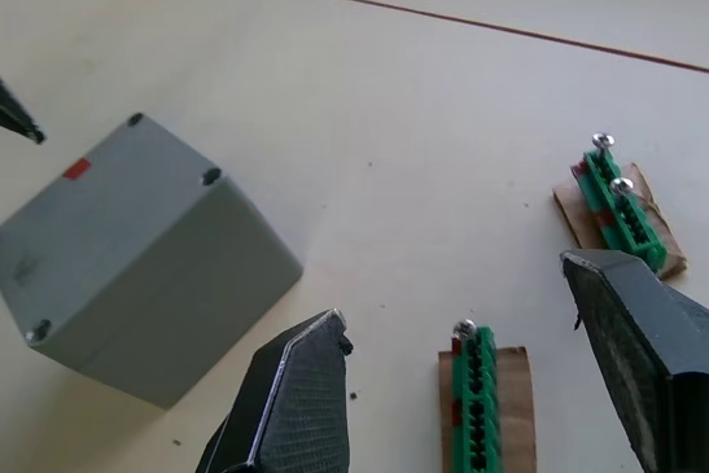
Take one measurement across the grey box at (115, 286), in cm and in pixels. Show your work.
Physical span ≈ 7.5 cm
Edges: (46, 356), (226, 176)
Span in the image = sqrt((226 - 46)^2 + (356 - 176)^2) = 255 px
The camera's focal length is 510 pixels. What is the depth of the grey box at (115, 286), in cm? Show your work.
Distance from the camera = focal length * physical span / span in the image = 510 * 7.5 / 255 = 15.0 cm
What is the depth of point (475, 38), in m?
0.252
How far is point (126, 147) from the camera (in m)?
0.187
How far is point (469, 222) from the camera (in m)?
0.190
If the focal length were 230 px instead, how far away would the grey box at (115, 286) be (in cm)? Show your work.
Distance from the camera = focal length * physical span / span in the image = 230 * 7.5 / 255 = 6.8 cm
